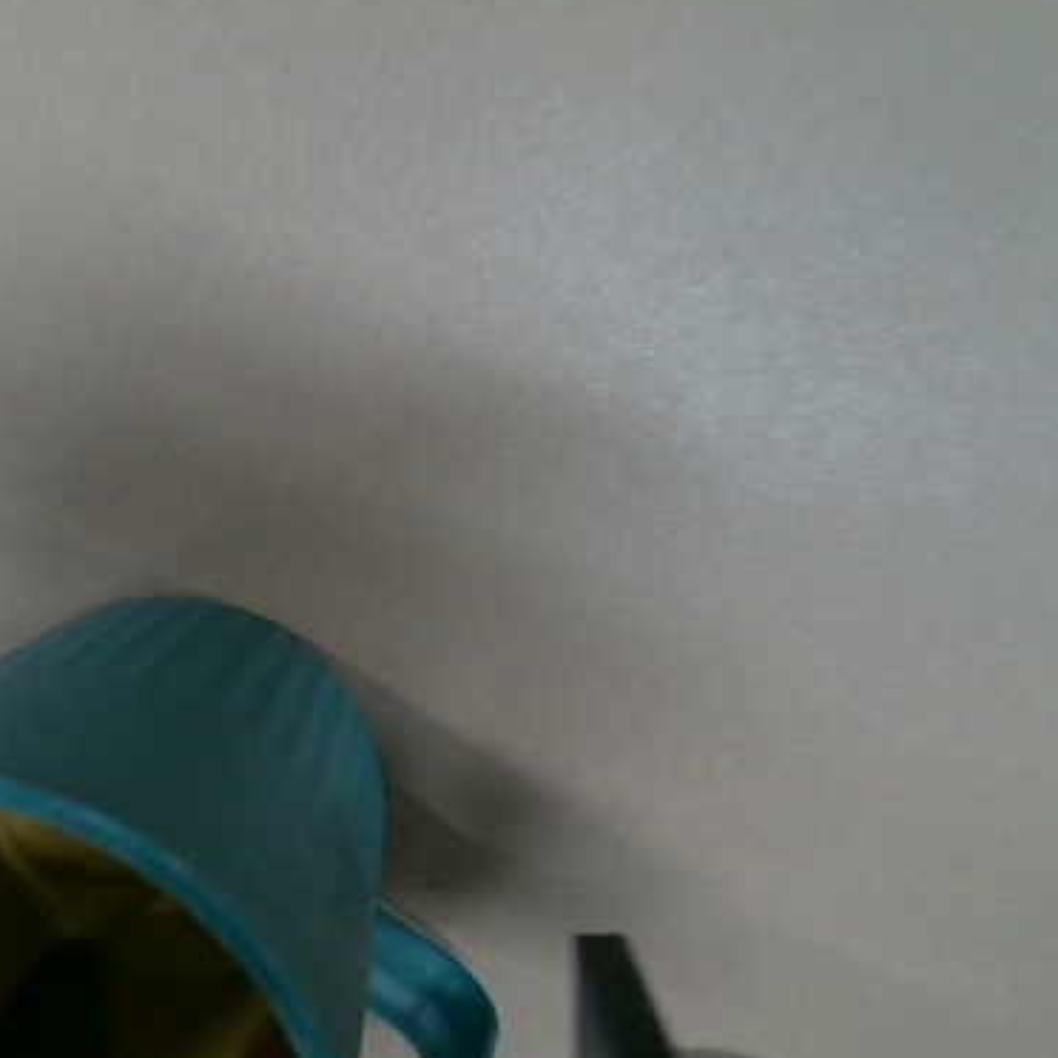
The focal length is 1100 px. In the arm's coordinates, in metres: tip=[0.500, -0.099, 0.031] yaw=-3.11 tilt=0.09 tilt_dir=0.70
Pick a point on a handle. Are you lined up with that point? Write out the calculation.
Handle: pixel (419, 994)
Going straight down, the gripper lands at: (360, 887)
Error right in the image ≈ 0.010 m
Error up in the image ≈ -0.016 m
Image right, in the arm's axes = (cos(yaw), sin(yaw)) = (cos(-3.11), sin(-3.11)) = (-1.000, -0.032)
Image up, in the arm's axes = (-sin(yaw), cos(yaw)) = (0.032, -1.000)
Move = error right · image right + error up · image up = 0.010 · (-1.000, -0.032) + (-0.016) · (0.032, -1.000) = (-0.011, 0.016) m
Target = tip + move = (0.500, -0.099) + (-0.011, 0.016) = (0.489, -0.083) m
Distance to move = √((-0.011)² + 0.016²) = 0.019 m
Lined up (within 0.02 m)? 0.019 < 0.02, so yes
